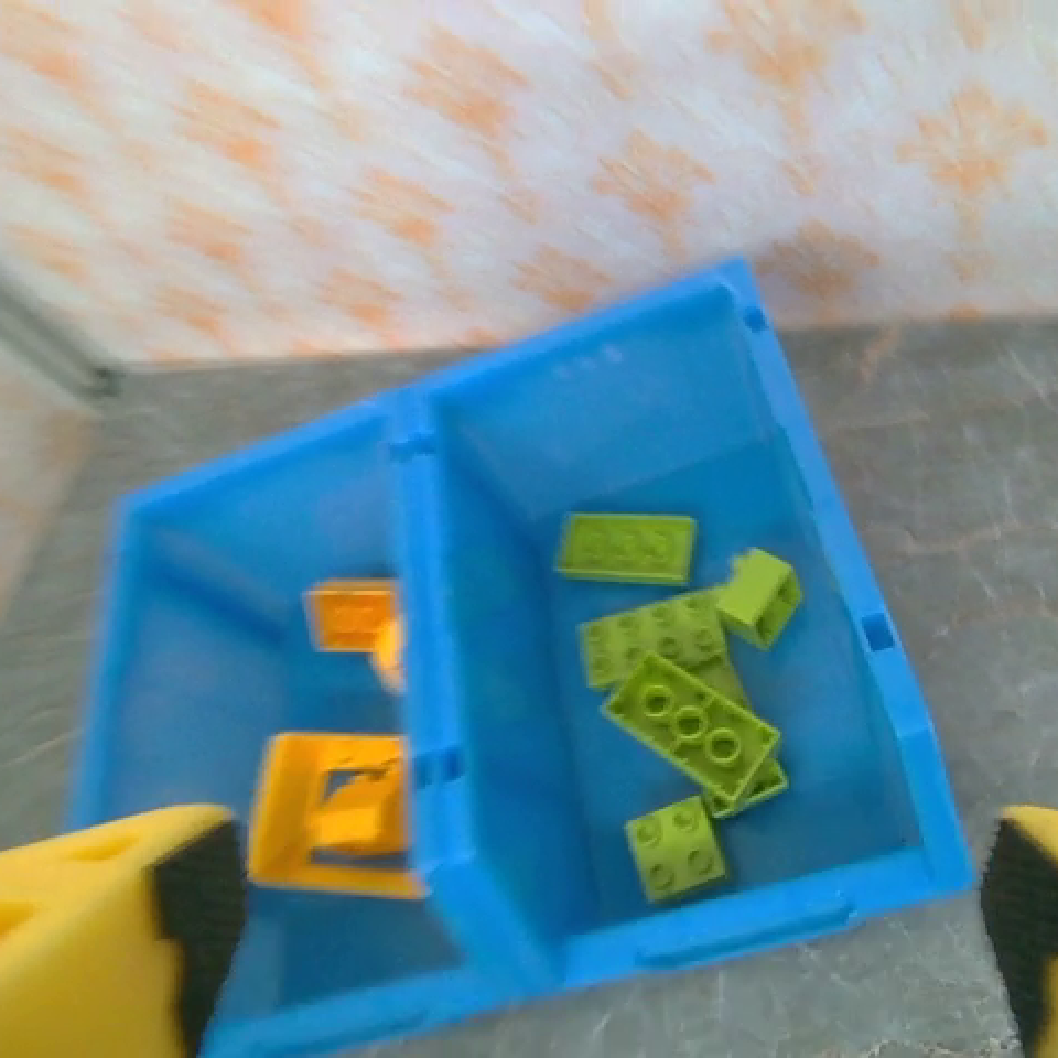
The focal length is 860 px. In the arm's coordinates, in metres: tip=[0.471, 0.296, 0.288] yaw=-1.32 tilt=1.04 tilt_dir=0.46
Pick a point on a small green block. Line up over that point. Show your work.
Small green block: pixel (677, 854)
Going straight down, the gripper lands at: (856, 985)
Error right in the picture ≈ -0.059 m
Error up in the picture ≈ 0.045 m
Picture right, in the arm's axes = (cos(yaw), sin(yaw)) = (cos(-1.32), sin(-1.32)) = (0.248, -0.969)
Picture up, in the arm's axes = (-sin(yaw), cos(yaw)) = (0.969, 0.248)
Move = error right × picture right + error up × picture up = -0.059 × (0.248, -0.969) + 0.045 × (0.969, 0.248) = (0.029, 0.068) m
New position = tip + move = (0.471, 0.296) + (0.029, 0.068) = (0.500, 0.364) m
Length of the move = √(0.029² + 0.068²) = 0.074 m
Lined up before moving (within 0.02 m)? 0.074 ≥ 0.02, so no
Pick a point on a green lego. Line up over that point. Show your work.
Green lego: pixel (761, 596)
Going straight down, the gripper lands at: (856, 985)
Error right in the picture ≈ -0.015 m
Error up in the picture ≈ 0.142 m
Picture right, in the arm's axes = (cos(yaw), sin(yaw)) = (cos(-1.32), sin(-1.32)) = (0.248, -0.969)
Picture up, in the arm's axes = (-sin(yaw), cos(yaw)) = (0.969, 0.248)
Move = error right × picture right + error up × picture up = -0.015 × (0.248, -0.969) + 0.142 × (0.969, 0.248) = (0.134, 0.050) m
New position = tip + move = (0.471, 0.296) + (0.134, 0.050) = (0.605, 0.346) m
Length of the move = √(0.134² + 0.050²) = 0.143 m
Lined up before moving (within 0.02 m)? 0.143 ≥ 0.02, so no
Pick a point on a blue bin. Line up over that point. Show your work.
Blue bin: pixel (657, 402)
Going straight down, the gripper lands at: (856, 985)
Error right in the picture ≈ -0.049 m
Error up in the picture ≈ 0.235 m
Picture right, in the arm's axes = (cos(yaw), sin(yaw)) = (cos(-1.32), sin(-1.32)) = (0.248, -0.969)
Picture up, in the arm's axes = (-sin(yaw), cos(yaw)) = (0.969, 0.248)
Move = error right × picture right + error up × picture up = -0.049 × (0.248, -0.969) + 0.235 × (0.969, 0.248) = (0.216, 0.106) m
New position = tip + move = (0.471, 0.296) + (0.216, 0.106) = (0.687, 0.402) m
Length of the move = √(0.216² + 0.106²) = 0.241 m
Lined up before moving (within 0.02 m)? 0.241 ≥ 0.02, so no
